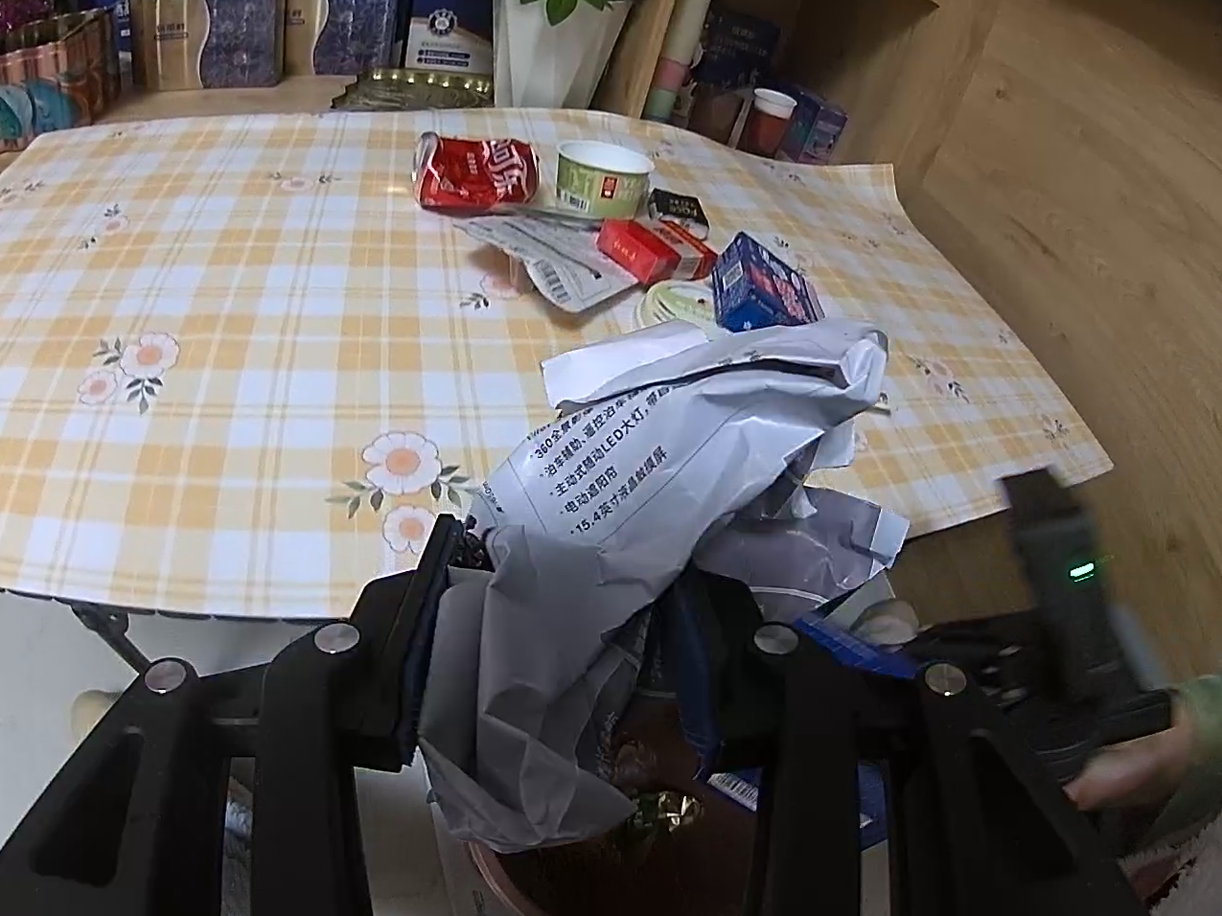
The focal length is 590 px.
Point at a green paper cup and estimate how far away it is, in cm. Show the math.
Location: (602, 181)
Edge pixels: (556, 176), (649, 182)
Apparent span = sqrt((649 - 556)**2 + (182 - 176)**2) = 93 px
Physical span ~ 7.8 cm
Distance = focal length * physical span / apparent span = 590 * 7.8 / 93 = 49.5 cm
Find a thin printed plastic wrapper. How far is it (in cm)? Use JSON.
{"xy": [602, 506], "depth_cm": 10.4}
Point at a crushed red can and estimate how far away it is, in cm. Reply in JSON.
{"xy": [458, 172], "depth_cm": 45.8}
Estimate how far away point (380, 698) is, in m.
0.07
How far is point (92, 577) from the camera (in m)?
0.20
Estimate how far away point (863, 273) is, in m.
0.58
